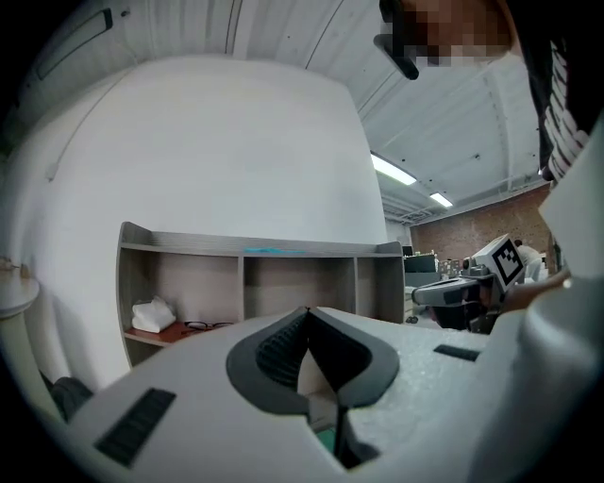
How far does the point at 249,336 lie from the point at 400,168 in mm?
2365

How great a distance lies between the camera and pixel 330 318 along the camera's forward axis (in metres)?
0.084

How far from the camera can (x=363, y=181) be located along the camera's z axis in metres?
0.674

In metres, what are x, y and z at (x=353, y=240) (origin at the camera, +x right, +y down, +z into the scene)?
(0.206, 0.003, 0.577)

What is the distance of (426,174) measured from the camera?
2292mm

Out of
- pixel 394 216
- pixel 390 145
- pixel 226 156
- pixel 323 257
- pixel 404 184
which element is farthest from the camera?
pixel 394 216

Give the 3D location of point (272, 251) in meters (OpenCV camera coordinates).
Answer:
(-0.089, 0.033, 0.387)

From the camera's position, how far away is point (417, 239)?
4690 mm

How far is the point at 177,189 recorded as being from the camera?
359 millimetres

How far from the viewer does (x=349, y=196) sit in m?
0.613

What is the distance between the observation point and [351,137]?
723 mm

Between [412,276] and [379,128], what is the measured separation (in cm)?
242.8

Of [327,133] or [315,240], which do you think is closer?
[315,240]

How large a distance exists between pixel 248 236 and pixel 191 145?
0.423 m

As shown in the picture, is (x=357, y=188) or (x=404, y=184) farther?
(x=404, y=184)

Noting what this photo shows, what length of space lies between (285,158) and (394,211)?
464.9cm

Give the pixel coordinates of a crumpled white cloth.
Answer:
(151,314)

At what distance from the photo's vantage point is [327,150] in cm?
61.7
